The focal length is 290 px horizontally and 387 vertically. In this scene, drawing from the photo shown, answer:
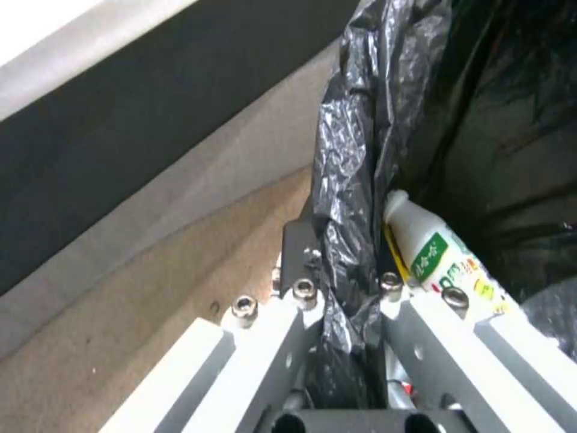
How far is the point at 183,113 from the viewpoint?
297 millimetres

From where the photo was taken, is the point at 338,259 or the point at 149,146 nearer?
the point at 338,259

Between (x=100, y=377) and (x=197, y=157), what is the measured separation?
31.0 centimetres

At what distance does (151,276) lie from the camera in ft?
1.70

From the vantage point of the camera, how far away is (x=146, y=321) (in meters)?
0.49

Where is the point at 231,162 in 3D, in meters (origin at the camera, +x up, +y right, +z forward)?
(0.061, -0.080, 0.431)

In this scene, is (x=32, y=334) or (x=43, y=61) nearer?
(x=43, y=61)

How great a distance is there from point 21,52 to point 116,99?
0.09 meters

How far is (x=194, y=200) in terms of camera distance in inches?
17.98

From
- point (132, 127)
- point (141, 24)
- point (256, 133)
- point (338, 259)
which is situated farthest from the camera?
point (256, 133)

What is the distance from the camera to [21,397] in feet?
1.49

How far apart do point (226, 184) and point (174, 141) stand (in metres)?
0.15

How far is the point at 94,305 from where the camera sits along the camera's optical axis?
1.676ft

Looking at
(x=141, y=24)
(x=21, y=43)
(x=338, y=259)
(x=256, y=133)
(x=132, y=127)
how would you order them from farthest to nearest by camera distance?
(x=256, y=133) → (x=132, y=127) → (x=141, y=24) → (x=21, y=43) → (x=338, y=259)

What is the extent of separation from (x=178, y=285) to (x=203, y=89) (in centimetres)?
29.5

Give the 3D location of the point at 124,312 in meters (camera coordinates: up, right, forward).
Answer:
(-0.123, -0.278, 0.498)

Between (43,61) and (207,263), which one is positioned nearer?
(43,61)

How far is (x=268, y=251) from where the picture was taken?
49.7 centimetres

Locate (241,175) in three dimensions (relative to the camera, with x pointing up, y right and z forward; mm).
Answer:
(48, -69, 455)

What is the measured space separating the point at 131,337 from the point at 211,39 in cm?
38.9

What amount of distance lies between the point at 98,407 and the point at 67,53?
41.8cm

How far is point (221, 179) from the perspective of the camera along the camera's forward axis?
0.44 metres

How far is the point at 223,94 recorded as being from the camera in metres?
0.32
